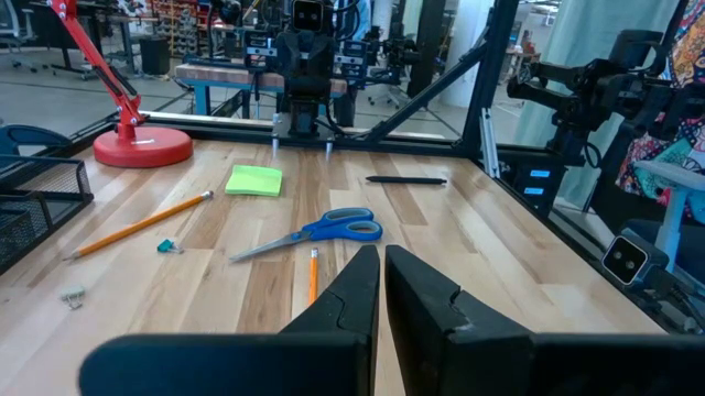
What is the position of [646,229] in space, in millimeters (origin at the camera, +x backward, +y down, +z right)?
(-396, 32, 326)

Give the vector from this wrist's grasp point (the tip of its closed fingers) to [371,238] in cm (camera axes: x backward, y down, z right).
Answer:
(-32.1, 2.5, 1.0)

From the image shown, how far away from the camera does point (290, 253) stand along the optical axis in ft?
1.30

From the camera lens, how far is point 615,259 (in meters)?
0.40

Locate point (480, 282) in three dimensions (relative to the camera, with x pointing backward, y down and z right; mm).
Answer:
(-384, 87, 136)

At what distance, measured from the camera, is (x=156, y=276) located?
1.104 ft

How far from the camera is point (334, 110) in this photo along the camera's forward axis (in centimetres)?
76.9

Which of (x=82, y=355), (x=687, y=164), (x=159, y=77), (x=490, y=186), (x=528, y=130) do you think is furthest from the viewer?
(x=159, y=77)

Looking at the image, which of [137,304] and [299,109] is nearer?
[137,304]

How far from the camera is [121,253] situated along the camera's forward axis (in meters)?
0.36

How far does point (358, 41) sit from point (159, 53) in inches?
233.33

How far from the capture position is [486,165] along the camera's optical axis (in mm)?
708

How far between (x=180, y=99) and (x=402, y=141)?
4129 mm

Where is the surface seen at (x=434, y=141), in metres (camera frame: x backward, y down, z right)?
(-0.806, -0.135, 0.179)

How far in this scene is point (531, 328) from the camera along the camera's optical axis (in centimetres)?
32.7

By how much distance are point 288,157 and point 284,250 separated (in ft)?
1.00

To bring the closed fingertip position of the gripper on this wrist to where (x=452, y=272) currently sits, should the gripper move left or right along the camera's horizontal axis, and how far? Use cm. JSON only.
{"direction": "right", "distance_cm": 9.8}

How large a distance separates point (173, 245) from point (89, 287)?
0.275 feet

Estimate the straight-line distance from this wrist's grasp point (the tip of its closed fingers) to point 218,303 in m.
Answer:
0.26

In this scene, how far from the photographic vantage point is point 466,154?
0.78 m

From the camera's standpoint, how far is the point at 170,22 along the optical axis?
5202 mm

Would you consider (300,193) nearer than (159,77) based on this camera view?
Yes

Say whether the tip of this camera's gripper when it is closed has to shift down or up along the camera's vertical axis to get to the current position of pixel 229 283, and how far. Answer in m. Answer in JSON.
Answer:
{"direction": "down", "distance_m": 0.059}

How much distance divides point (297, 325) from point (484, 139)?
730 millimetres

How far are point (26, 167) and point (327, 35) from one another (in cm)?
48.9

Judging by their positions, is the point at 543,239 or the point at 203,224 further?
the point at 543,239

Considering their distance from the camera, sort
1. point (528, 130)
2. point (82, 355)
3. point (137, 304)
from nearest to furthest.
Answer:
point (82, 355), point (137, 304), point (528, 130)
